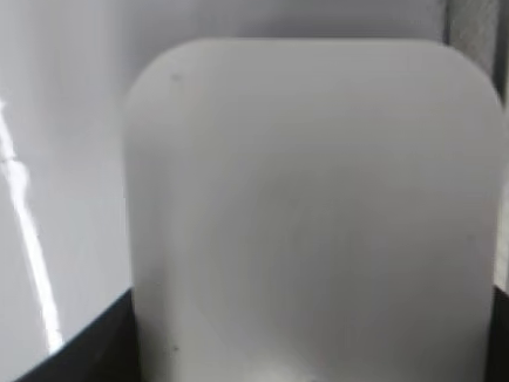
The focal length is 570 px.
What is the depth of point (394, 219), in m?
0.09
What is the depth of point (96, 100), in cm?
13.9
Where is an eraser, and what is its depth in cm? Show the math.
Location: (313, 277)
Opposite edges: (133, 268), (493, 268)
Span in the image = 493 - 133 = 360 px
Actual span ≈ 6.0 cm
Distance = focal length · actual span / span in the image = 570 · 6.0 / 360 = 9.5 cm
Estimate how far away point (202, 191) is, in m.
0.09
